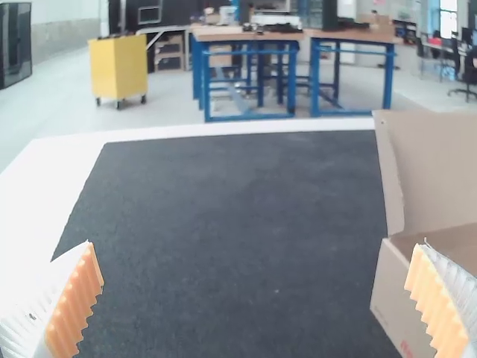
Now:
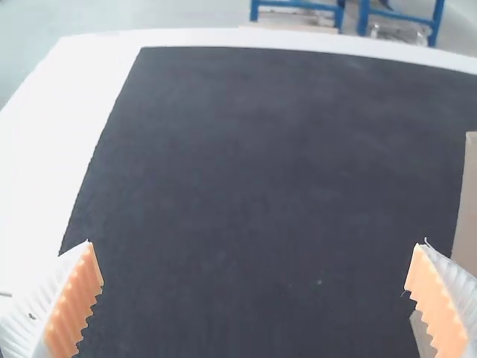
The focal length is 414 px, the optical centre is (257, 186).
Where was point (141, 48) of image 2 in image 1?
[105, 144]
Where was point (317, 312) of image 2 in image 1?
[279, 305]
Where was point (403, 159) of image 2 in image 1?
[349, 195]
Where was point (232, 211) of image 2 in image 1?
[194, 243]
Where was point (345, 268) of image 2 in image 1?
[302, 272]
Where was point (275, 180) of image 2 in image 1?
[231, 220]
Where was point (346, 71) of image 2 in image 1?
[292, 143]
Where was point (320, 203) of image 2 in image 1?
[274, 231]
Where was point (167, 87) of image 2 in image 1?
[130, 168]
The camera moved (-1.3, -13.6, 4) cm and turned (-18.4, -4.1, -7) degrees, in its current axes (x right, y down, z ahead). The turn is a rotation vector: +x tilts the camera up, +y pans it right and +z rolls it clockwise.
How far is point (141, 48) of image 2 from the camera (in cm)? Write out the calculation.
In image 1: (105, 144)
Lens distortion: too large to triangulate
Depth by eye ~ 85.5 cm
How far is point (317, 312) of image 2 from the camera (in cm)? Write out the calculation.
In image 1: (279, 305)
Lens distortion: too large to triangulate
Depth by eye ~ 39.7 cm
